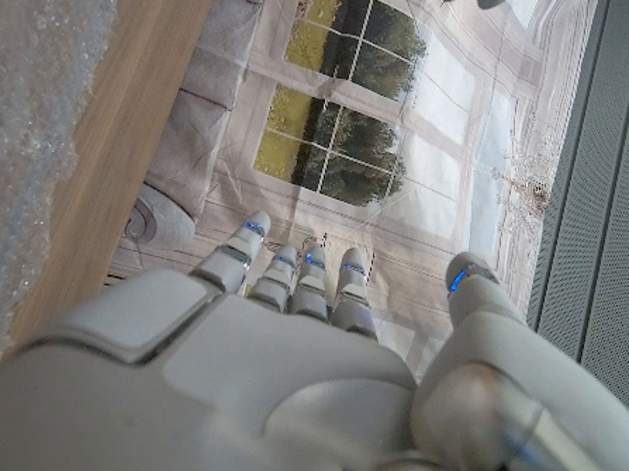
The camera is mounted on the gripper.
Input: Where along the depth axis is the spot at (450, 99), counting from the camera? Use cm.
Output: Somewhere near 65.0 cm.
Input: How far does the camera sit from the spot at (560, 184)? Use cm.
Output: I'd say 144.4 cm.
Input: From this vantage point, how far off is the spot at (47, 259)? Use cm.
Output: Close to 31.6 cm.
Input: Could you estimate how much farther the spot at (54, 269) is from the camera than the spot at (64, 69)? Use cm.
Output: by 8.6 cm
